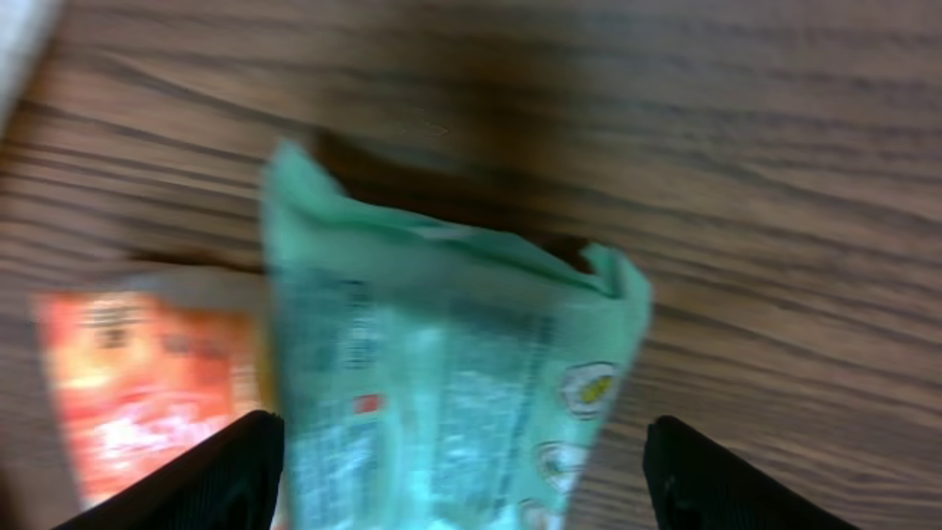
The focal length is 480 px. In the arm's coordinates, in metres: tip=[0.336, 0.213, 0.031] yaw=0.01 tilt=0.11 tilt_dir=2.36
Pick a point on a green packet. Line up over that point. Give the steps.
Green packet: pixel (457, 346)
Where the gripper would land: (468, 414)
Error right in the picture ≈ -0.002 m
Error up in the picture ≈ 0.017 m
Picture right, in the arm's axes = (cos(yaw), sin(yaw)) = (cos(0.01), sin(0.01)) = (1.000, 0.010)
Picture up, in the arm's axes = (-sin(yaw), cos(yaw)) = (-0.010, 1.000)
Move = error right * picture right + error up * picture up = -0.002 * (1.000, 0.010) + 0.017 * (-0.010, 1.000) = (-0.002, 0.017) m
Goal = tip + move = (0.336, 0.213) + (-0.002, 0.017) = (0.334, 0.230) m
Distance to move = sqrt((-0.002)^2 + 0.017^2) = 0.017 m
Lined up before moving (within 0.02 m)? 0.017 < 0.02, so yes
